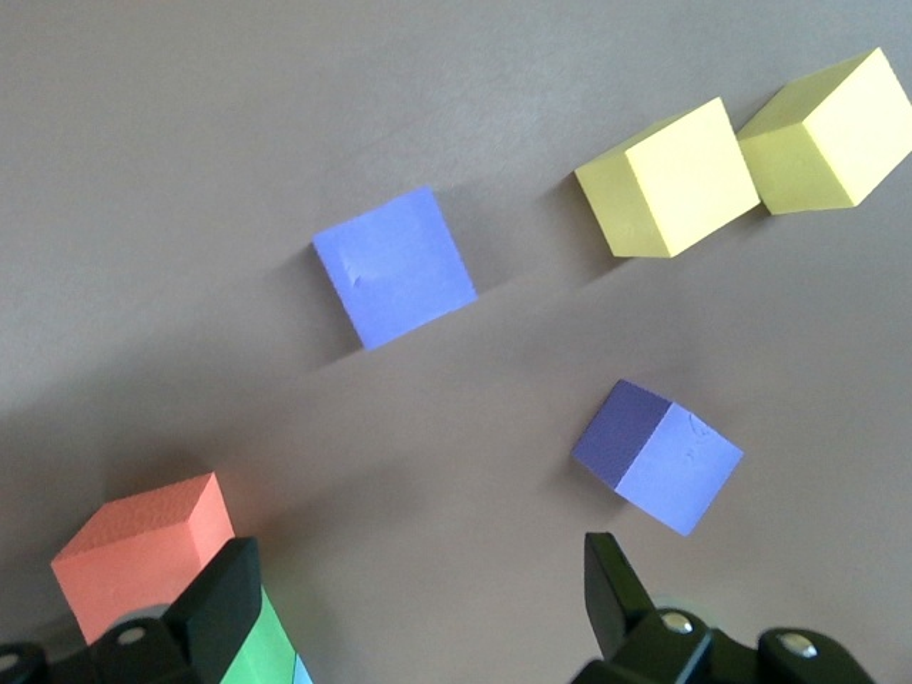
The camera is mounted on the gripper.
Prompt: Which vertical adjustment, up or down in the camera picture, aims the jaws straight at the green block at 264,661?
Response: Needs to go down.

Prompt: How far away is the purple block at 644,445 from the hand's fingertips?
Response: I'd put it at 18.4 cm.

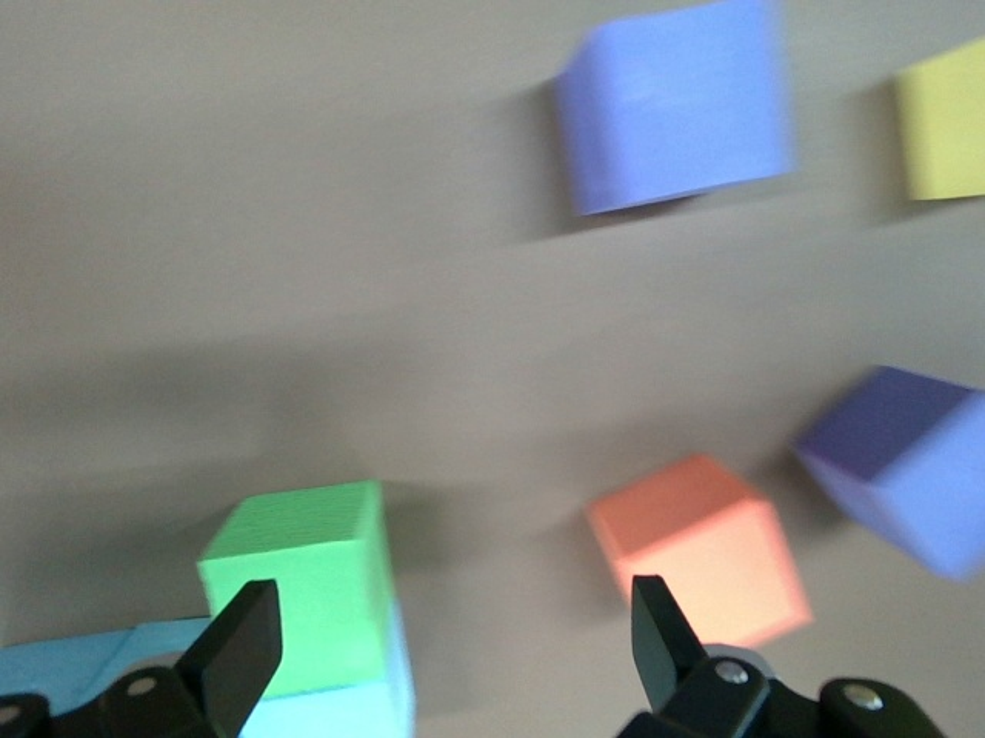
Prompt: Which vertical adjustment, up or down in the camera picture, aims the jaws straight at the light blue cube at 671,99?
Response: Needs to go up.

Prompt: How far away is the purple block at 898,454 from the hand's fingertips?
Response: I'd put it at 19.8 cm.

